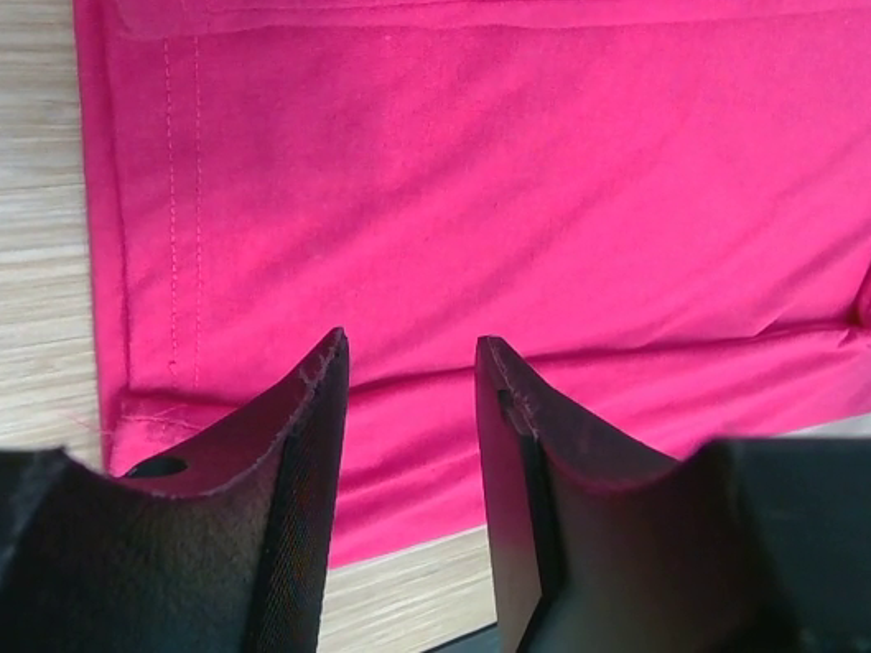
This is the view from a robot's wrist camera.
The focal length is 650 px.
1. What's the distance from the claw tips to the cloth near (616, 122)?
about 4.5 in
